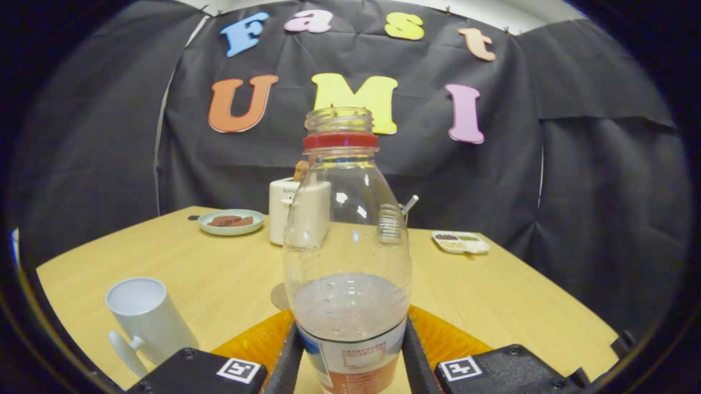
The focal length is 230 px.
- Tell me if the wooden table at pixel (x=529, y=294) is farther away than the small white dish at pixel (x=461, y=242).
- No.
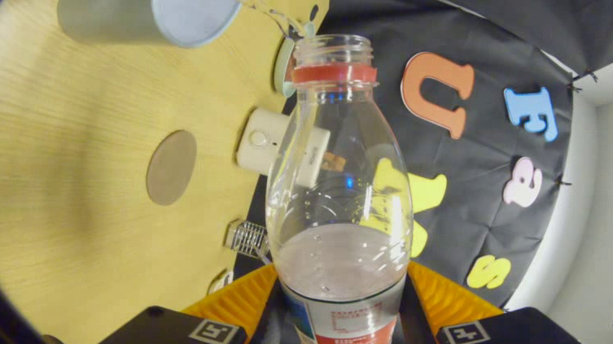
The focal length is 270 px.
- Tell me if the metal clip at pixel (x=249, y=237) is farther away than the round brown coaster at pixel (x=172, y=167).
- Yes.
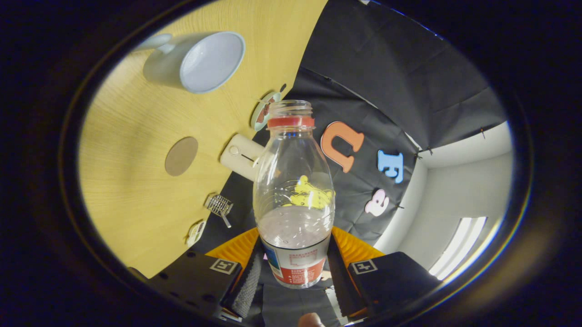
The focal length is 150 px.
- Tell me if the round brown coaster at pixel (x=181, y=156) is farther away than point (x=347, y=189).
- No.
